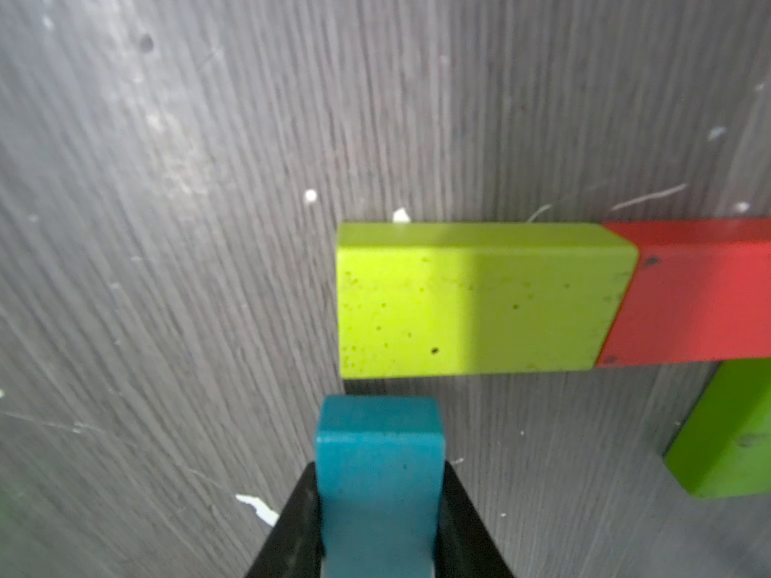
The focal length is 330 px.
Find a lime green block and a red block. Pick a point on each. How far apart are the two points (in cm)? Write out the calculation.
Lime green block: at (458, 299), depth ≈ 6.6 cm
Red block: at (767, 287), depth ≈ 7.2 cm
Offset in the image plane ≈ 6.8 cm
Depth offset = 7.2 - 6.6 = 0.6 cm
Total distance = √(offset in the image plane² + depth offset²) = √(6.8² + 0.6²) = 6.8 cm
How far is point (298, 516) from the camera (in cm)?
7.2
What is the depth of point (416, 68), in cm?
6.1
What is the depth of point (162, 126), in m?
0.062
